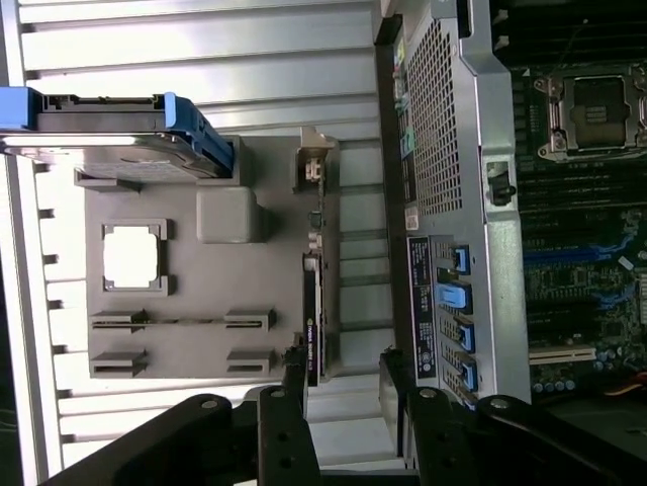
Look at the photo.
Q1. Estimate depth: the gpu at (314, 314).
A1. Estimated at 27.0 centimeters.

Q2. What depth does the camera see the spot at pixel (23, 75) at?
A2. Looks like 34.2 centimeters.

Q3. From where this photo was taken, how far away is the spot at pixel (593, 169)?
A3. The depth is 32.9 centimeters.

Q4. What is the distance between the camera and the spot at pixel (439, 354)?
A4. The spot at pixel (439, 354) sits about 32.8 centimeters away.

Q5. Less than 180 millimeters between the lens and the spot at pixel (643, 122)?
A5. No.

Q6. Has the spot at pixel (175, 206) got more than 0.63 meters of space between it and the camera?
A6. No.

